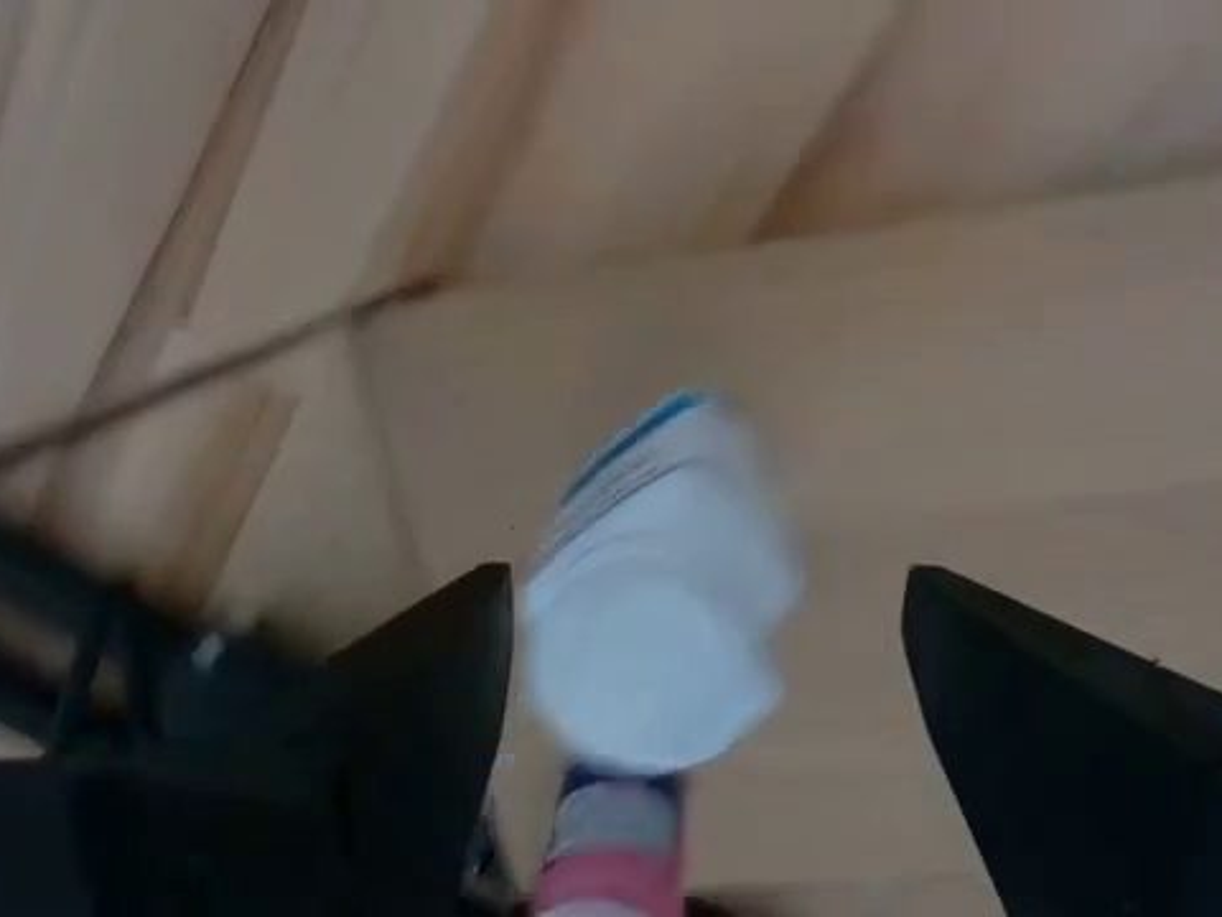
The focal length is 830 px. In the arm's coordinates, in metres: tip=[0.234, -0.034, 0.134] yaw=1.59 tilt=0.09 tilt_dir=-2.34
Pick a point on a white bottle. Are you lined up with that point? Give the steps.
White bottle: pixel (668, 584)
Where the gripper would land: (713, 498)
Error right in the picture ≈ -0.007 m
Error up in the picture ≈ -0.010 m
Picture right, in the arm's axes = (cos(yaw), sin(yaw)) = (cos(1.59), sin(1.59)) = (-0.019, 1.000)
Picture up, in the arm's axes = (-sin(yaw), cos(yaw)) = (-1.000, -0.019)
Move = error right × picture right + error up × picture up = -0.007 × (-0.019, 1.000) + (-0.010) × (-1.000, -0.019) = (0.010, -0.007) m
Target = tip + move = (0.234, -0.034) + (0.010, -0.007) = (0.244, -0.041) m
Distance to move = √(0.010² + (-0.007)²) = 0.012 m
Lined up (within 0.02 m)? 0.012 < 0.02, so yes
